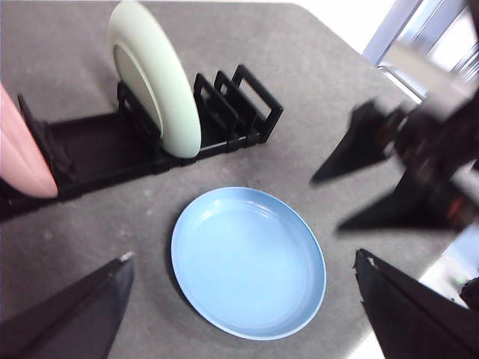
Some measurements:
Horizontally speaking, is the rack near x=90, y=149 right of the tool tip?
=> no
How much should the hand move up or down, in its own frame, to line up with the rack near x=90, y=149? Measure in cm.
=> 5.1 down
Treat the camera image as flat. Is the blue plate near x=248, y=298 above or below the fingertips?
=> below
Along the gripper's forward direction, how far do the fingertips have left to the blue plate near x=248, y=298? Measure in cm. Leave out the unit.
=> 22.1
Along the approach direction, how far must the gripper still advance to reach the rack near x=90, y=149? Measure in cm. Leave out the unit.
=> 33.7
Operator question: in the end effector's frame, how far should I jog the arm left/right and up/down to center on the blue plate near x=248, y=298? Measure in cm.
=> 0.2 right, 20.1 down
